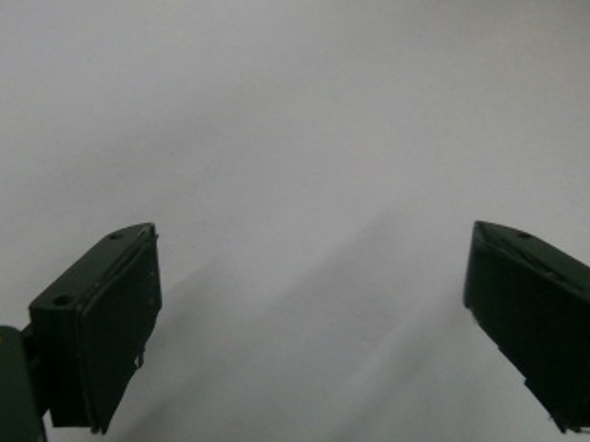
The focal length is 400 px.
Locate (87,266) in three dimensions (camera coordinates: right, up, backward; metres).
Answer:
(-0.039, -0.008, -0.072)

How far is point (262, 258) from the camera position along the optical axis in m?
0.12

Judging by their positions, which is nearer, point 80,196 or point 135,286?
point 135,286

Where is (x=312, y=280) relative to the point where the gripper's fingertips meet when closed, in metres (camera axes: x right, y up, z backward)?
(0.003, -0.011, -0.010)

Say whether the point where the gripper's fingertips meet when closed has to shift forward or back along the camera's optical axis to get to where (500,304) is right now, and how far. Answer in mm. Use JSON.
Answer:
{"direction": "back", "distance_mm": 29}

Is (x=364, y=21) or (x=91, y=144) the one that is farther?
(x=364, y=21)

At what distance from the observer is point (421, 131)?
0.16 meters

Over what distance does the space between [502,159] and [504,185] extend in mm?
12

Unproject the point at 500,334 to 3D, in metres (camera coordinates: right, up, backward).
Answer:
(0.043, -0.024, -0.086)

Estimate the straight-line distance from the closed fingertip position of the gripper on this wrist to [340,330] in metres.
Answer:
0.03

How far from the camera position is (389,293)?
0.408ft

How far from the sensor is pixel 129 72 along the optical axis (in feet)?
0.51

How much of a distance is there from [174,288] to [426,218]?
0.09 m

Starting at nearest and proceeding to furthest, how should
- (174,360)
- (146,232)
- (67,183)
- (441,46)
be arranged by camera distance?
(146,232), (174,360), (67,183), (441,46)

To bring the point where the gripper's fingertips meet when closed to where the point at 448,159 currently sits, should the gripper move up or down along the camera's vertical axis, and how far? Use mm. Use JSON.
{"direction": "up", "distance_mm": 30}

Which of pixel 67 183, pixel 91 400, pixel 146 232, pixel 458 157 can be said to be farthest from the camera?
pixel 458 157

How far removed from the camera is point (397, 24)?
0.606 ft

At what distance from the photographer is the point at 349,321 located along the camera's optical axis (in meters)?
0.12

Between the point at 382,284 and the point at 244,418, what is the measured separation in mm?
56

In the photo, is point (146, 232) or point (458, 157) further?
point (458, 157)

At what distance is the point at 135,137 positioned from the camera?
141 millimetres

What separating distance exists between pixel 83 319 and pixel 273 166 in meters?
0.09

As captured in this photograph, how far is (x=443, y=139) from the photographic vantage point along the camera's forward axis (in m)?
0.15

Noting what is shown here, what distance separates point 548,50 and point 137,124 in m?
0.18

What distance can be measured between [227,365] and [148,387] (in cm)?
2.2

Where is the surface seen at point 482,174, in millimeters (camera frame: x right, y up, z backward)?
(68, 17, -149)

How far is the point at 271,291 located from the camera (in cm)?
12.1
